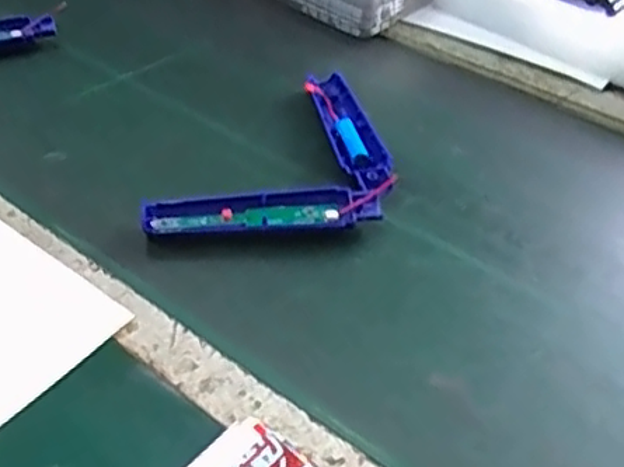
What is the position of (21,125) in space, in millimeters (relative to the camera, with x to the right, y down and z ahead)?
(-301, -112, 826)

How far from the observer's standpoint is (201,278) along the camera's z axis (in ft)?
1.90

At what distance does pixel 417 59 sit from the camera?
83.8 centimetres

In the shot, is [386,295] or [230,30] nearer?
[386,295]

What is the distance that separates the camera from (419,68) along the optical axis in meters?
0.83

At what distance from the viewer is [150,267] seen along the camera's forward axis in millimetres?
584

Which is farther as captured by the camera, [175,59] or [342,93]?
[175,59]

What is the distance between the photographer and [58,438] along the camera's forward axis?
0.45m

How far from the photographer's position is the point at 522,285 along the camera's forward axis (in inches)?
22.64

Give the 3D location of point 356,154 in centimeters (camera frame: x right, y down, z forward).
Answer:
(3.6, -6.3, 65.7)

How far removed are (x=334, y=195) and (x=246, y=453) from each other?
23.2 cm

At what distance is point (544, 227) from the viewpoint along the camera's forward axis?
618mm

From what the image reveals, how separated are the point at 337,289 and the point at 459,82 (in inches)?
13.04

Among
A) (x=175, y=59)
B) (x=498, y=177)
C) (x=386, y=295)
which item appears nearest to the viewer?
(x=386, y=295)

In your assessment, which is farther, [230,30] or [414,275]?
[230,30]

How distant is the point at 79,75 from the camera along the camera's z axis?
0.78 metres

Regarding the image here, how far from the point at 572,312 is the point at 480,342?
0.07 m

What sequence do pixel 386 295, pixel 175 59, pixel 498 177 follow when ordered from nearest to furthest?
pixel 386 295
pixel 498 177
pixel 175 59

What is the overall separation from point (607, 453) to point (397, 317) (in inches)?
5.87

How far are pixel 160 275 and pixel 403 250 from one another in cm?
17.6

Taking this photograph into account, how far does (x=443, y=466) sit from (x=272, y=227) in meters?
0.20

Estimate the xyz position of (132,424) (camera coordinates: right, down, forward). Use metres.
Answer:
(-0.102, 0.109, 0.461)

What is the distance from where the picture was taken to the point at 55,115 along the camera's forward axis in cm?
79.0
